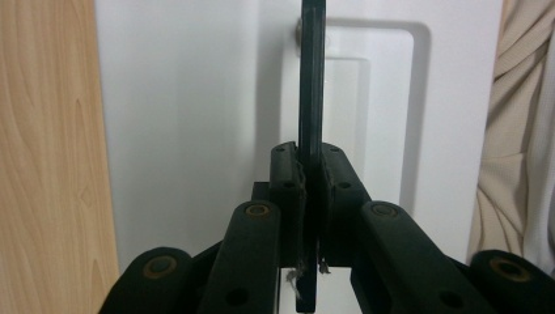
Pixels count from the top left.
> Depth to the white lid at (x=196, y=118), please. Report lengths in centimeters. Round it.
15 cm
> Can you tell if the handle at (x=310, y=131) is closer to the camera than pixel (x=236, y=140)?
Yes
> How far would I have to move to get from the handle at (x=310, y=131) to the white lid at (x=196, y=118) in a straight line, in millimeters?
82 mm
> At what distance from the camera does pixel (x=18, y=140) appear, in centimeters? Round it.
30 cm
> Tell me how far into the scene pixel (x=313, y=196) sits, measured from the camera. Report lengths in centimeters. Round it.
9 cm
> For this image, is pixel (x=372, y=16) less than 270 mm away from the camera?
Yes
